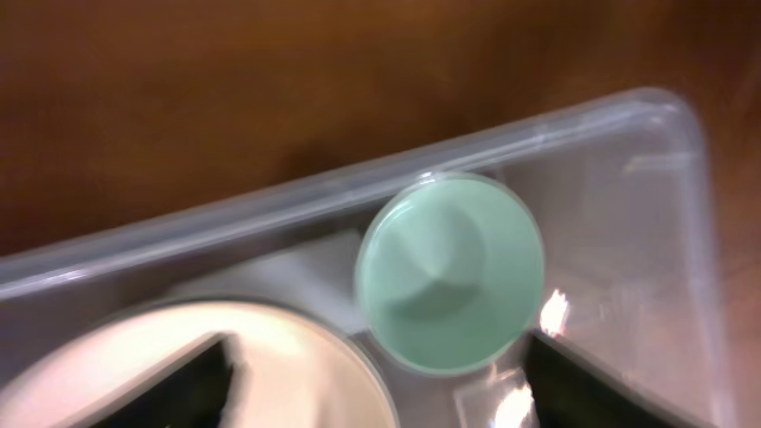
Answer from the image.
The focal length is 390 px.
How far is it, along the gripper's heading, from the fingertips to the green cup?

5.9 inches

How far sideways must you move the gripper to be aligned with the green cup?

1.8 inches right

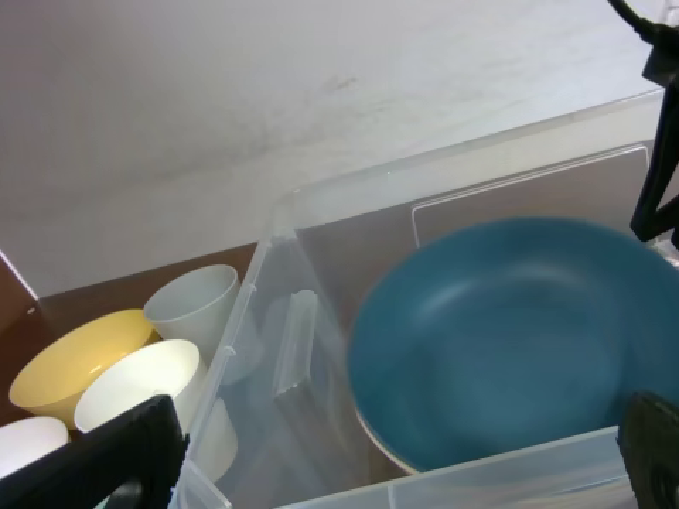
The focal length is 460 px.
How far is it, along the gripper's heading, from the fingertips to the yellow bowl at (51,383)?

9.4 inches

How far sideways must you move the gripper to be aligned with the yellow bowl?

12.4 inches left

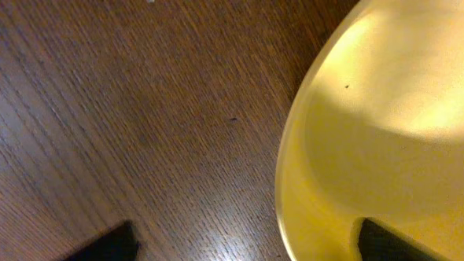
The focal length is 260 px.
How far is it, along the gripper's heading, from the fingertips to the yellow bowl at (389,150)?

0.9 inches

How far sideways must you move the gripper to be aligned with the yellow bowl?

2.3 inches right

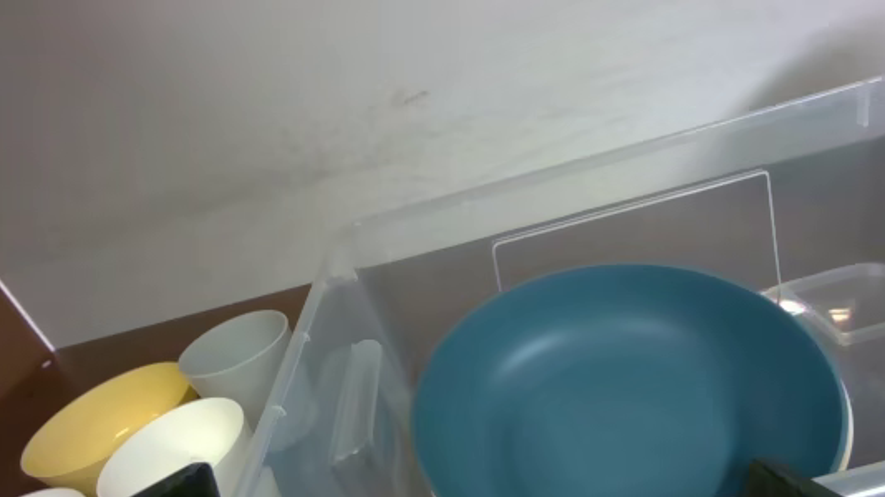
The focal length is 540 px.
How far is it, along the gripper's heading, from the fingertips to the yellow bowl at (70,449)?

9.4 inches

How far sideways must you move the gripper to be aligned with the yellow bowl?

12.4 inches left

